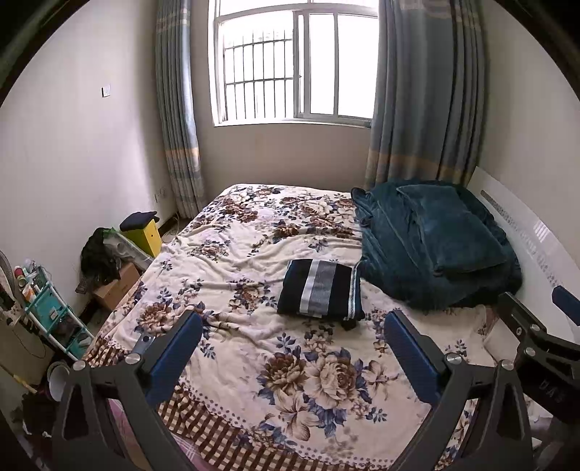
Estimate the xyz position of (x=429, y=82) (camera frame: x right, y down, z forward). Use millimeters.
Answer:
(904, -1044, 899)

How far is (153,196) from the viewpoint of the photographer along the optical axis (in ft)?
5.839

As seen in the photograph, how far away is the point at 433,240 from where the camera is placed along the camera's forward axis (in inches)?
30.11

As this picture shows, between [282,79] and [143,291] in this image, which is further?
[282,79]

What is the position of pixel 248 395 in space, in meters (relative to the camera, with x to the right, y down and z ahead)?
(-0.110, 0.417, 0.508)

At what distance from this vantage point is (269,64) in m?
1.362

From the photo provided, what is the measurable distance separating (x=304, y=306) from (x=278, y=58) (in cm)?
181.1

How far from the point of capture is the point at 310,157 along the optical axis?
5.230 ft

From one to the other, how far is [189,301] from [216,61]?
1.870m

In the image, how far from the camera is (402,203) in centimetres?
101.8

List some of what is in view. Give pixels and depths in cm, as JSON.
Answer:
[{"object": "folded navy striped knit garment", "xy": [320, 290], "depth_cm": 73.6}]

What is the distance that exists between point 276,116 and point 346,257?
4.507ft

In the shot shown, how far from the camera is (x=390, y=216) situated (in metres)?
0.989

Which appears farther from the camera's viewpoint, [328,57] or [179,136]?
[179,136]

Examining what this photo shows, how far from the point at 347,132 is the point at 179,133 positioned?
1.375 meters

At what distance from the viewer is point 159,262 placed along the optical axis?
98.3 centimetres

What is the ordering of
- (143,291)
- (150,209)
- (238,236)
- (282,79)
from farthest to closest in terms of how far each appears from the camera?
1. (150,209)
2. (282,79)
3. (238,236)
4. (143,291)

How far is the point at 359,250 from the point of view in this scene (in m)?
0.987
